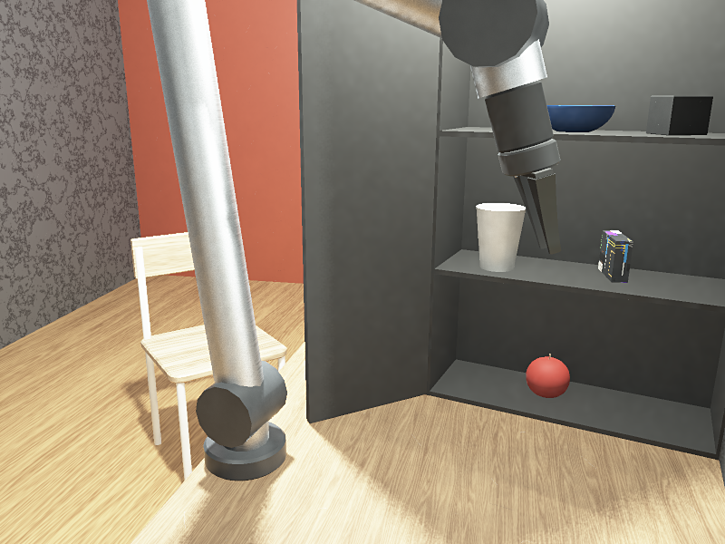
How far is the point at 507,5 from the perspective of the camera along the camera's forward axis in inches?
22.88

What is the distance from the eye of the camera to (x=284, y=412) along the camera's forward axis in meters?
1.090

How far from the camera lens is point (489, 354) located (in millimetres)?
1257

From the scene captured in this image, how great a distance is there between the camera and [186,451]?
2106 millimetres

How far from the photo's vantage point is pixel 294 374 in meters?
1.239

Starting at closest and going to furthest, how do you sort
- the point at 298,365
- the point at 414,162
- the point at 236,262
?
1. the point at 236,262
2. the point at 414,162
3. the point at 298,365

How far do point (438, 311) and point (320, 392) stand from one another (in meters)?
0.270

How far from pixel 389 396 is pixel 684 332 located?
54.0 cm

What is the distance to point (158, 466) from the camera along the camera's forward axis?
7.588 ft

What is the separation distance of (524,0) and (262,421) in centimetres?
64.9

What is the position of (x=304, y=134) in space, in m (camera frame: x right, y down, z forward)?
(-0.088, -0.207, 0.914)

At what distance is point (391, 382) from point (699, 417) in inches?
21.28

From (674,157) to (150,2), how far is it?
0.846 m

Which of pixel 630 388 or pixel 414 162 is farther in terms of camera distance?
pixel 630 388

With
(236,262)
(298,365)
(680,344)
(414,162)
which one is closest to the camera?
(236,262)

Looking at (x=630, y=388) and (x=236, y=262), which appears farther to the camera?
(x=630, y=388)

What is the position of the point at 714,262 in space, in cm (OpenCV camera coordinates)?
(59.9, -1.6, 103.3)

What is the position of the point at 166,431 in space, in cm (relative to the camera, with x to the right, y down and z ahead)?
(-82.7, 67.0, 255.8)

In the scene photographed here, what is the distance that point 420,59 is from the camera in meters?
0.974

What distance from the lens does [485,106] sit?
113.7cm

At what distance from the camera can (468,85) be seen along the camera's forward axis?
3.724 feet

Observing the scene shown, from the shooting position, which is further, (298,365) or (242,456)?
(298,365)

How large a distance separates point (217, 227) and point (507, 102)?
418 millimetres
